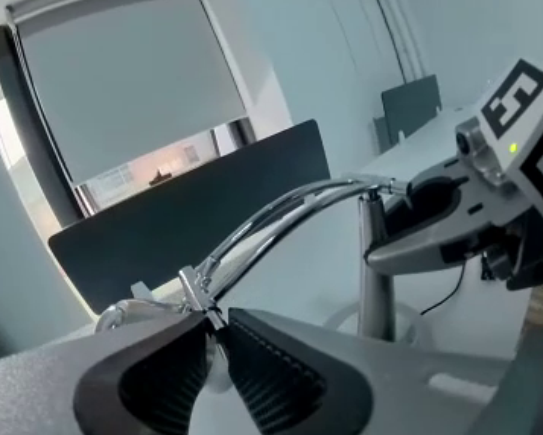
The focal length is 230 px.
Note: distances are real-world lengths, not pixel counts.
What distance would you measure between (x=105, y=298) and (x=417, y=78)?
1.81 meters

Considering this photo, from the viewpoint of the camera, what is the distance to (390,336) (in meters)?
0.23

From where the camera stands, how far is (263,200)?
0.64 meters

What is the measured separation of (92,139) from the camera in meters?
0.56

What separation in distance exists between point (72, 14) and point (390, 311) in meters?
1.10

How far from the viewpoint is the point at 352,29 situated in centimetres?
90.6

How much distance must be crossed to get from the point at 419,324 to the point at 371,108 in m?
1.04

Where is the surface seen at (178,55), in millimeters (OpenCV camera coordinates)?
(-314, -590, 665)

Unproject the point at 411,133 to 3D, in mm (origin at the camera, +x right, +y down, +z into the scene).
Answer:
(713, -403, 1059)

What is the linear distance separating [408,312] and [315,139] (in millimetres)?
556

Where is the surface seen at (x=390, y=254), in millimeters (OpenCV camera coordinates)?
(95, 30, 179)

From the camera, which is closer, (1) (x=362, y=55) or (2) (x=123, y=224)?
(2) (x=123, y=224)

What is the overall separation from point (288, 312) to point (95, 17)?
1045 mm

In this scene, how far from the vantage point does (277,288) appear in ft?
1.56

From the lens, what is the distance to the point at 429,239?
15.5 cm

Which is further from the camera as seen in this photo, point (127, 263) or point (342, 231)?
point (342, 231)

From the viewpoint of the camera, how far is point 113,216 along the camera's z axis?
425mm

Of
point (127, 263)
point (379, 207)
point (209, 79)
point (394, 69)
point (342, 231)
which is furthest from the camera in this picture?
point (394, 69)

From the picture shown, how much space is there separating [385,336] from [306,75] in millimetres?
838

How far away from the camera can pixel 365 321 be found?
0.23 metres

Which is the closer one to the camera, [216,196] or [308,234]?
[216,196]

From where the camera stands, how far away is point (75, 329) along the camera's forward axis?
0.55m

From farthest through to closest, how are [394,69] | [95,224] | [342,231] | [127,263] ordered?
[394,69], [342,231], [127,263], [95,224]
